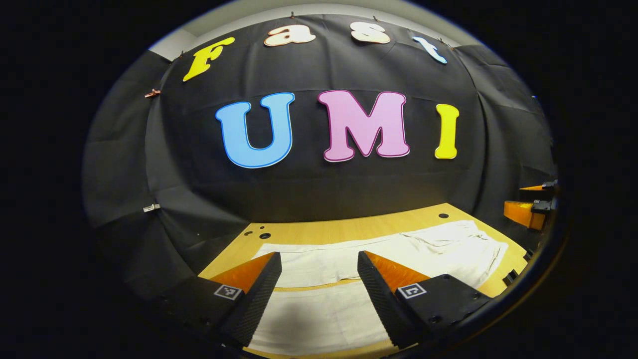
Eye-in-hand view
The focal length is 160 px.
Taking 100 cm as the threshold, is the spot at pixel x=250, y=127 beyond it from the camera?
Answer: no
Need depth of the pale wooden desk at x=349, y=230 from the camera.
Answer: about 63.9 cm
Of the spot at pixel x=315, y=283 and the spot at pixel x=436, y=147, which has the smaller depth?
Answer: the spot at pixel x=315, y=283
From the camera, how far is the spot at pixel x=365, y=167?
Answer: about 60.6 cm
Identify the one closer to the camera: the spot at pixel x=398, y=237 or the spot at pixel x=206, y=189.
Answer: the spot at pixel x=398, y=237
